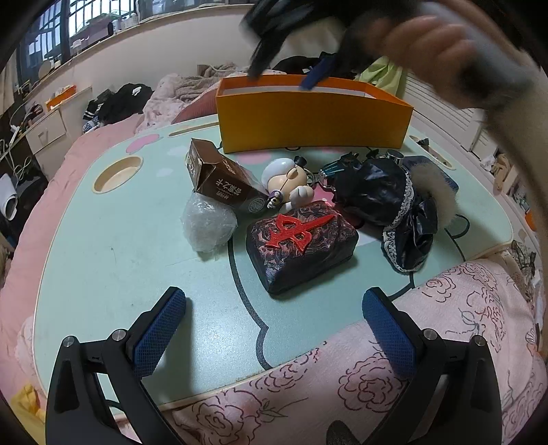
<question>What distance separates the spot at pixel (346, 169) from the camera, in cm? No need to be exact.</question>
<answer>~13 cm</answer>
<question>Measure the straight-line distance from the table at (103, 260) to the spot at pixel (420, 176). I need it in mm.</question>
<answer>~261 mm</answer>
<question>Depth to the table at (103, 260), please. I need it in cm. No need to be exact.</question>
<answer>~13 cm</answer>
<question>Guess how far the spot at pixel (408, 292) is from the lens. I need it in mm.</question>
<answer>~105 mm</answer>
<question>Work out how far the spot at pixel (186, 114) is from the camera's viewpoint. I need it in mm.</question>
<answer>~320 mm</answer>
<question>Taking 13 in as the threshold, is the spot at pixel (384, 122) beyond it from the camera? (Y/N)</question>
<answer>N</answer>
